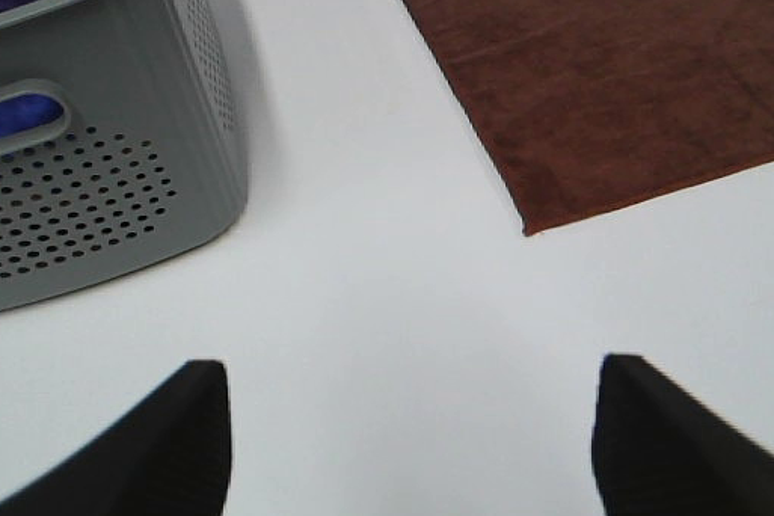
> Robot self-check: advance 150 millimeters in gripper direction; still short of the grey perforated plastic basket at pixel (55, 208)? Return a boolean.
true
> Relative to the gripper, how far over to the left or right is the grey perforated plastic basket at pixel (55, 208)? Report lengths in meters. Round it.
left by 0.18 meters
